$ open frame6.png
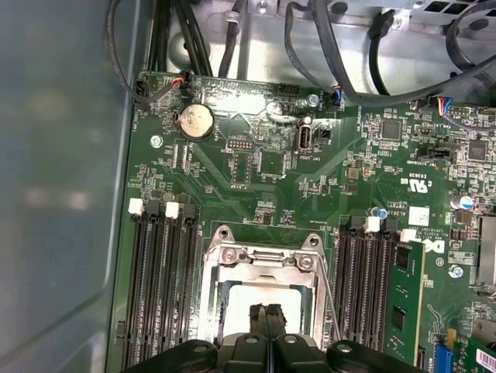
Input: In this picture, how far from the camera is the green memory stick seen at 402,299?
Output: 17.2 cm
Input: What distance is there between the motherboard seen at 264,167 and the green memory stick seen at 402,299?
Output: 11.0 cm
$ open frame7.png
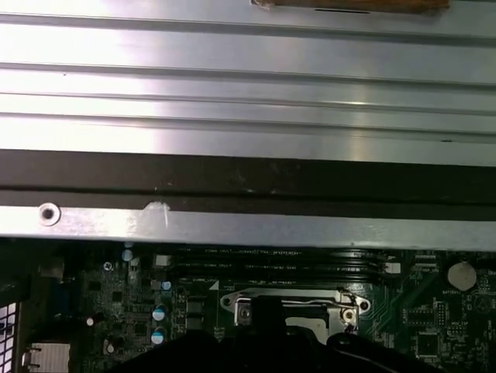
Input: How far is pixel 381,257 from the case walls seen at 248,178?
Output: 16.9 cm
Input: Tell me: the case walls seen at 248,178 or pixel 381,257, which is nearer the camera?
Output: the case walls seen at 248,178
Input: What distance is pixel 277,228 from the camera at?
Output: 6.5 cm
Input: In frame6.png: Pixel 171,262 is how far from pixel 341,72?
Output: 14.2 cm
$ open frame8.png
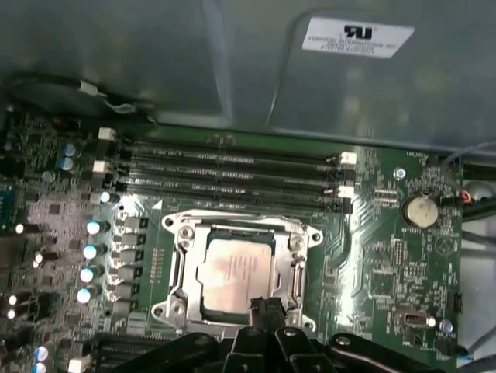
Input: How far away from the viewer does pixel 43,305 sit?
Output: 18.6 cm
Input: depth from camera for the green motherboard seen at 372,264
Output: 19.7 cm
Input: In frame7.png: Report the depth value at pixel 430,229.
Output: 6.5 cm
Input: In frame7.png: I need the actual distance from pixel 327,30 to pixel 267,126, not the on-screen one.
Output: 9.2 cm
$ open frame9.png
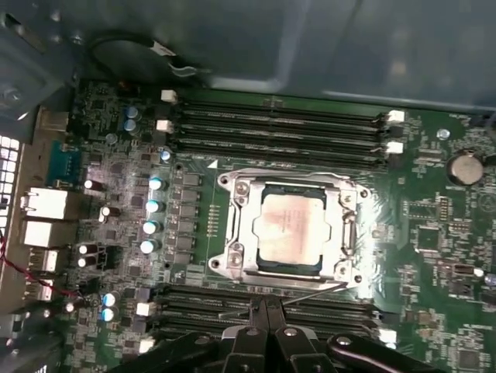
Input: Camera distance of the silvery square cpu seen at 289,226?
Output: 19.7 cm
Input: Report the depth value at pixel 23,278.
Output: 18.5 cm
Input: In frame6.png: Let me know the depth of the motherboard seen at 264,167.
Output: 19.1 cm
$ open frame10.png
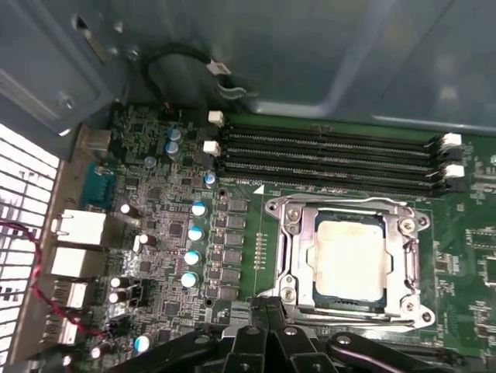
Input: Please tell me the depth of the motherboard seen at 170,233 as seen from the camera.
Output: 18.8 cm
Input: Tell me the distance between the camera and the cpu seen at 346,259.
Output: 17.7 cm
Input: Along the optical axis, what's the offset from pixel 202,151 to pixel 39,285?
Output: -3.7 cm
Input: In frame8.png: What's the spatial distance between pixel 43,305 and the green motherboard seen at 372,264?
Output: 20.6 cm
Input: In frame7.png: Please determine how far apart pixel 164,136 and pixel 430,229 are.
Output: 21.0 cm
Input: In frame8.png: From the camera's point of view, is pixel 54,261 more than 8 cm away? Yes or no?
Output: yes
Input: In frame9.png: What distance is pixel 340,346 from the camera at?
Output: 10.4 cm
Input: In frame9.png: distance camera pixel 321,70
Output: 17.9 cm
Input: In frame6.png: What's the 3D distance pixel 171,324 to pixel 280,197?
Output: 10.1 cm
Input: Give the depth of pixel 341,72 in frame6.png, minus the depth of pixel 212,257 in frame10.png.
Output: -3.0 cm
